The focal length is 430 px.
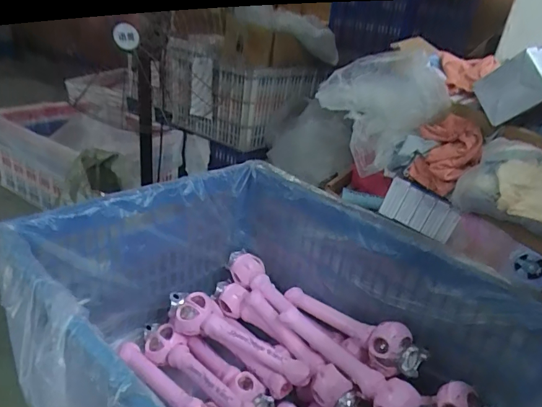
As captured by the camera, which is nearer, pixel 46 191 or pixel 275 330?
pixel 275 330

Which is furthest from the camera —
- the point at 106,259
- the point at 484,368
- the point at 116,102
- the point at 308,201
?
the point at 116,102

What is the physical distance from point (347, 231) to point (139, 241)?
17.72 inches

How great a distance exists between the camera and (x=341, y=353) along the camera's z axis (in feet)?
3.01

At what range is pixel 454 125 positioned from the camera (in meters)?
0.82

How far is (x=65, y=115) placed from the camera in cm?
206.1

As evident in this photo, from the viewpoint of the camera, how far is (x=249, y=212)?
1.10 m

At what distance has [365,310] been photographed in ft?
3.10

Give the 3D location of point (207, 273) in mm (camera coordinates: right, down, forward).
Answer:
(-164, 181, 1098)

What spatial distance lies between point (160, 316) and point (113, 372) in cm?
53.6

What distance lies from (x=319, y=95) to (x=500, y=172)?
1.252 feet

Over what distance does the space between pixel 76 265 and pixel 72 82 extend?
1.80 metres

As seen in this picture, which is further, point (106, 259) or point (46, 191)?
point (46, 191)

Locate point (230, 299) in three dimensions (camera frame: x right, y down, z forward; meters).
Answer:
(-0.102, 0.244, 1.077)

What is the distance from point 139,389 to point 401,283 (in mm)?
593

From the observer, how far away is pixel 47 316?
1.876 feet

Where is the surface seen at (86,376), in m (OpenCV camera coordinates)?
(-0.216, 0.203, 0.499)

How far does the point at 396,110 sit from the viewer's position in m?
0.88

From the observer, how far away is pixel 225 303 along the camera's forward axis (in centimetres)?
107.7

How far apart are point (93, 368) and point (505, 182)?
2.214ft

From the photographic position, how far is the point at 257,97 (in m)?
1.94

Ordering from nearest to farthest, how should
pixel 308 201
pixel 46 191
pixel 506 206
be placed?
pixel 506 206 → pixel 308 201 → pixel 46 191

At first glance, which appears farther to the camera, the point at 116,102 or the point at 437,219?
the point at 116,102
